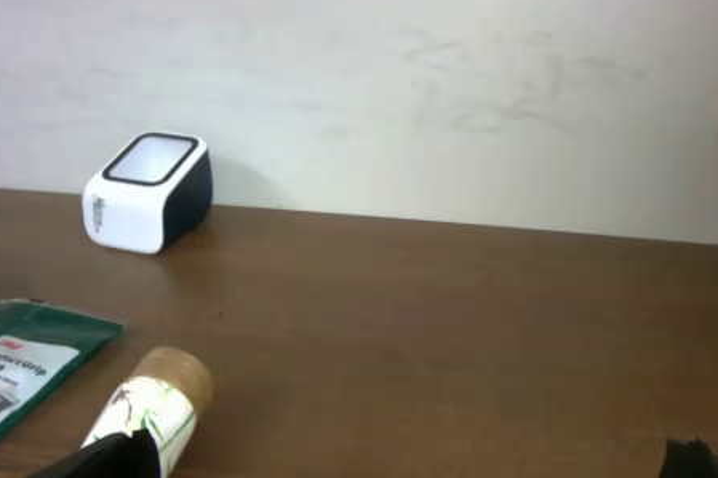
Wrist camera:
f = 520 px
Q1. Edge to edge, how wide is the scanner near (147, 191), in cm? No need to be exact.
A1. 13 cm

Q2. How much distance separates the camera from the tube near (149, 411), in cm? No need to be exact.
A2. 27 cm

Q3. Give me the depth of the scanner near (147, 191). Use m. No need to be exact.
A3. 0.49 m

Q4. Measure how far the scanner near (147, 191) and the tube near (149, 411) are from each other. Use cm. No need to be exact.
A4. 29 cm

